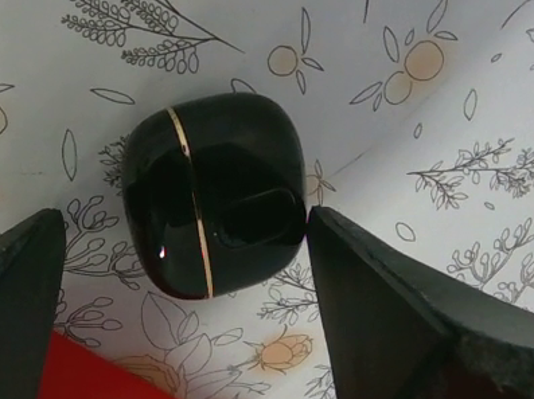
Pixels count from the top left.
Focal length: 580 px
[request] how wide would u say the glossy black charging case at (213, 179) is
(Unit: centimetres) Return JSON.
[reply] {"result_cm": 4.4}
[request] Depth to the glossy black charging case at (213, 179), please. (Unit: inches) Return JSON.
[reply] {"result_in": 5.3}
